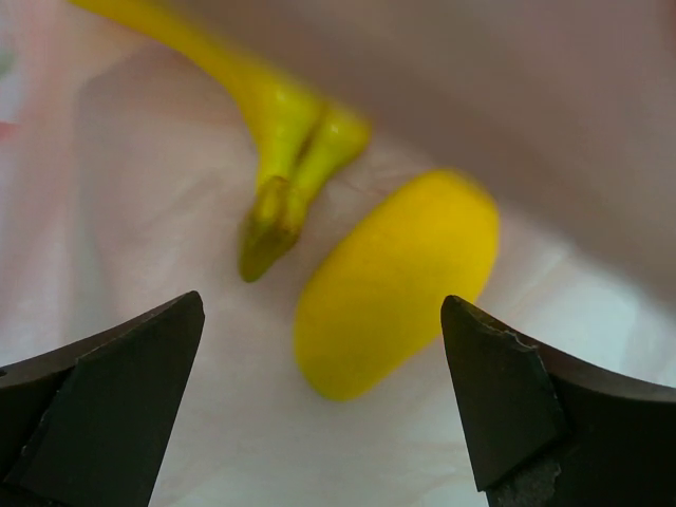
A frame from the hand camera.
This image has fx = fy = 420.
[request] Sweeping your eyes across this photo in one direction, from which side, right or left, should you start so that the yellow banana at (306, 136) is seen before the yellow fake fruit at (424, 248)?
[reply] left
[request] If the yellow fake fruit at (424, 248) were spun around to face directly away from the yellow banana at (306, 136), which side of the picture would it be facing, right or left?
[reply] right
